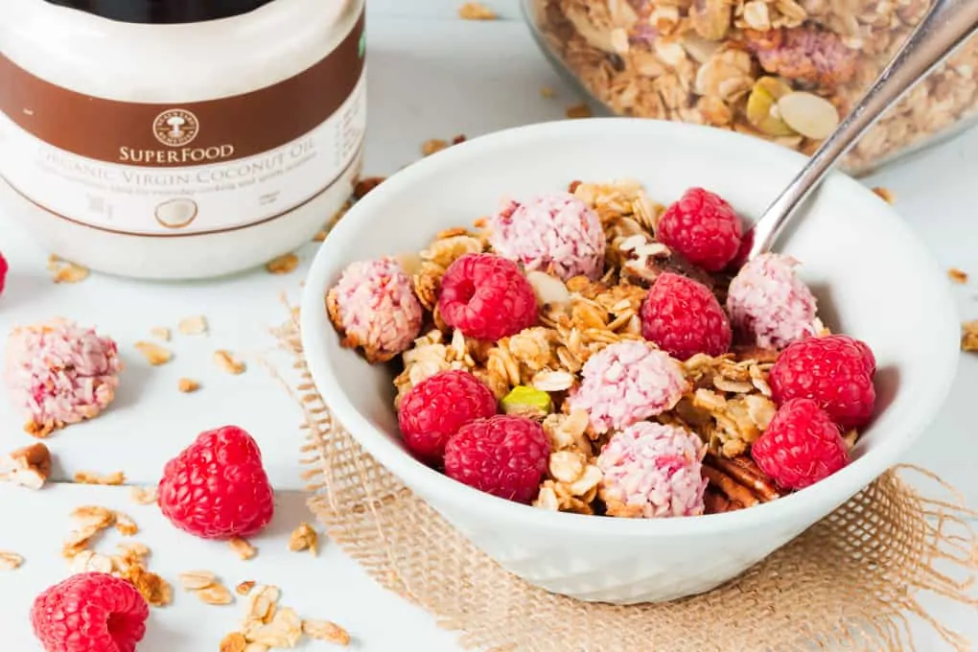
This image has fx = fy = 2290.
Prompt: In terms of distance from the camera, by what margin does the almond slice at (809,114) exceed the point at (837,350)?
Response: 80 mm.

Prompt: Could you tell me how far apart the pink coconut ball at (628,385) and the white ceramic bowl at (668,162) really are?
Response: 74 mm.

Prompt: The pink coconut ball at (628,385) — depth?
Response: 462 mm.

Prompt: The point at (137,282) is it farther from camera than the fresh raspberry at (218,487)? Return a boolean.
Response: True

Prompt: For this image, determine the depth of the white ceramic bowl at (668,162).
Response: 516 mm.

Prompt: What depth does the camera see the point at (570,410) at?
Response: 470 mm.

Prompt: What depth does the camera see the point at (367,538) at?
Response: 492 mm.

